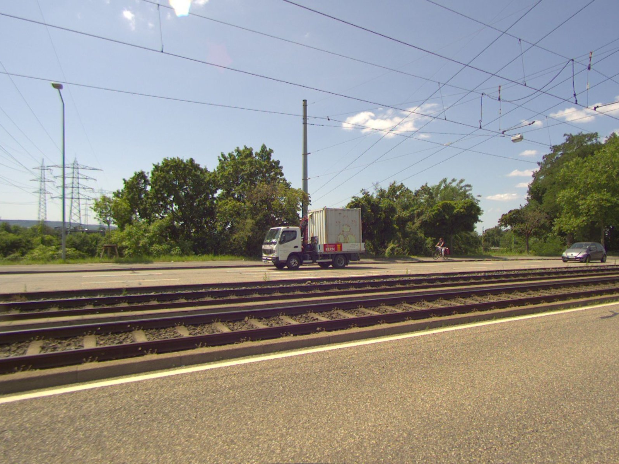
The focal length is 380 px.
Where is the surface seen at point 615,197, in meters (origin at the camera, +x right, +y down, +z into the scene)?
(32.48, -3.54, 40.71)

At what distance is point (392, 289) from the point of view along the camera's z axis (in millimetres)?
10075

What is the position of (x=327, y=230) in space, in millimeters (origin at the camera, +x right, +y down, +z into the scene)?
(1008, -79, 21977)

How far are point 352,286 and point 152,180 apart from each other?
20.1m

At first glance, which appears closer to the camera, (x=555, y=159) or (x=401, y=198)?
(x=401, y=198)

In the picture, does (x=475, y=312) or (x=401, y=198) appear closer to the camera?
(x=475, y=312)

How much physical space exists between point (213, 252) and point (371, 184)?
2037 cm

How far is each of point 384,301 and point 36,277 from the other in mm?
12124

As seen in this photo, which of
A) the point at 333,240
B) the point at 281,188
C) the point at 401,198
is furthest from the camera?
the point at 401,198

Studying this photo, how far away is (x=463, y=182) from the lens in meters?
55.3

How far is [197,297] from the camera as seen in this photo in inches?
377

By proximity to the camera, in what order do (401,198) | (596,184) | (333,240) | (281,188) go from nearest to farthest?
(333,240)
(281,188)
(401,198)
(596,184)

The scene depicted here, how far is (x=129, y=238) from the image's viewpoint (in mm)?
23006

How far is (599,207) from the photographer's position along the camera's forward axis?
41795 millimetres

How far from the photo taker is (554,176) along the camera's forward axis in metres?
53.6

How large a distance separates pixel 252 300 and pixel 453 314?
4.05 meters

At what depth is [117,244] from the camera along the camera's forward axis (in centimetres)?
2752

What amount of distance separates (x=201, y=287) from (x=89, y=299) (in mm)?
2799

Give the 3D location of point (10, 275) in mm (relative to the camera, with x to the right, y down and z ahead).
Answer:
(-11028, 1545, 13970)

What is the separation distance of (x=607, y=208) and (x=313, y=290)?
45.8m

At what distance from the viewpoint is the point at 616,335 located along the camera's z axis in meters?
5.83

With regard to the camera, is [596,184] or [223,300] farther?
[596,184]

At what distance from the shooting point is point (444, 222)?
1390 inches
